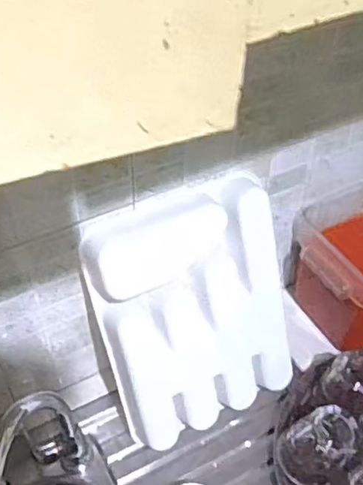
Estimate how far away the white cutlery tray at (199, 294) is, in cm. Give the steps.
Edges: (143, 202), (210, 427)
Actual size: about 29.8 cm
Size in the image = sqrt((210 - 143)^2 + (427 - 202)^2) = 235 px
Focal length: about 550 px
Depth = focal length * actual size / size in the image = 550 * 29.8 / 235 = 69.7 cm
